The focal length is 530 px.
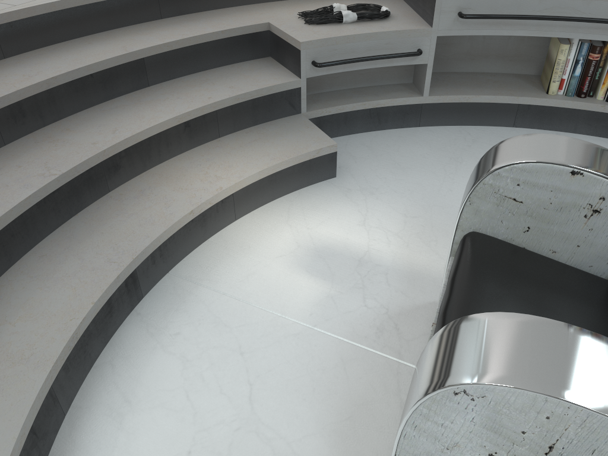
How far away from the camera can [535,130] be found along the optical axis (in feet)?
9.10

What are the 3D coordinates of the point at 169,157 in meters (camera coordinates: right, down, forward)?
(-0.56, -0.23, 2.20)

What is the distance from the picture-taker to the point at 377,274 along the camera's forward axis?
1877mm

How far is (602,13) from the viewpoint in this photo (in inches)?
94.5

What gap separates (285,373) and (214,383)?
205 millimetres

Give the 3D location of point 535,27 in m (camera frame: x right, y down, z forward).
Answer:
(1.10, -0.88, 2.50)

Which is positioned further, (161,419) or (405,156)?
(405,156)

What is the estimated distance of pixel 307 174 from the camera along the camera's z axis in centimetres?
231

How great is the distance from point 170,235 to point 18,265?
0.48 m

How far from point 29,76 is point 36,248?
0.74 metres

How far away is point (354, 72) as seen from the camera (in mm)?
2757

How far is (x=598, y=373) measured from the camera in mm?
749

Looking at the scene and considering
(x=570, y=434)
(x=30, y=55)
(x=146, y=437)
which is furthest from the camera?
(x=30, y=55)

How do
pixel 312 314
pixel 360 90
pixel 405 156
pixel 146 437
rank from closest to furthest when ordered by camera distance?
pixel 146 437 < pixel 312 314 < pixel 405 156 < pixel 360 90

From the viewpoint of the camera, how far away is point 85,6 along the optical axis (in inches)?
93.8

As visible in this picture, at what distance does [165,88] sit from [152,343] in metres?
1.23

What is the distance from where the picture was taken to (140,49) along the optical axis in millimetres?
2286

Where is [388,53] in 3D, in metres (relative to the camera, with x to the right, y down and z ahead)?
(0.41, -0.76, 2.54)

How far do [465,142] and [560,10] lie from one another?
72 cm

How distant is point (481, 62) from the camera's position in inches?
116

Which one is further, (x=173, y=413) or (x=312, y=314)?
(x=312, y=314)

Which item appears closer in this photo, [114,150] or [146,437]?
[146,437]

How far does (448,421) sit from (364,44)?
1999 mm
